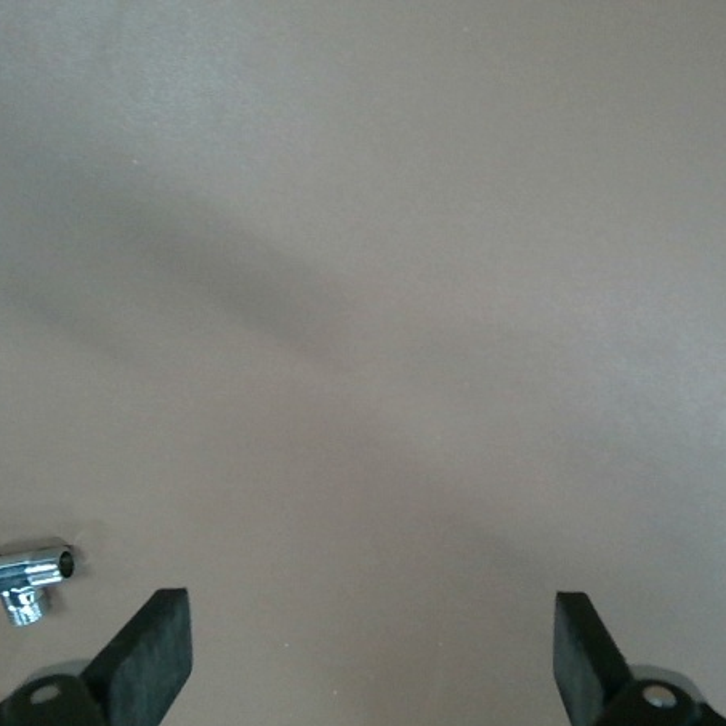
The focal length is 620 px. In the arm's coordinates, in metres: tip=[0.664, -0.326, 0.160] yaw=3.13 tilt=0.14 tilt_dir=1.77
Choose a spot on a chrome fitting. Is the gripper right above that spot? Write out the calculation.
Chrome fitting: pixel (13, 571)
Going straight down, the gripper lands at: (380, 442)
Gap right in the image ~ -0.190 m
Gap up in the image ~ -0.061 m
Image right, in the arm's axes = (cos(yaw), sin(yaw)) = (cos(3.13), sin(3.13)) = (-1.000, 0.012)
Image up, in the arm's axes = (-sin(yaw), cos(yaw)) = (-0.012, -1.000)
Move = gap right * image right + gap up * image up = -0.190 * (-1.000, 0.012) + (-0.061) * (-0.012, -1.000) = (0.191, 0.059) m
New position = tip + move = (0.664, -0.326) + (0.191, 0.059) = (0.855, -0.267) m
Length of the move = sqrt(0.191**2 + 0.059**2) = 0.200 m
Lined up (within 0.02 m)? 0.200 >= 0.02, so no
